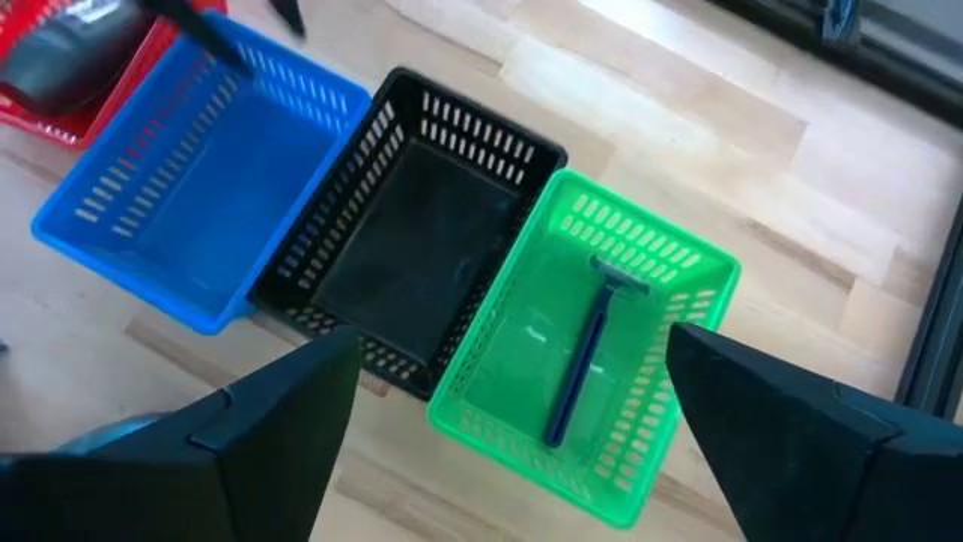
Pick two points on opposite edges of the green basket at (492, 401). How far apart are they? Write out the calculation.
Physical size ~ 15.1 cm
Opposite edges: (525, 475), (661, 220)
Size in pixels = sqrt((661 - 525)**2 + (475 - 220)**2) = 289 px
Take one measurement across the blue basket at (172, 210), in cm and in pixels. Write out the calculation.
Physical size ~ 15.2 cm
Opposite edges: (128, 289), (271, 43)
Size in pixels = sqrt((271 - 128)**2 + (289 - 43)**2) = 285 px
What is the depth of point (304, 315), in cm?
26.2
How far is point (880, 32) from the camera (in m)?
0.348
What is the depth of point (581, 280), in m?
0.312
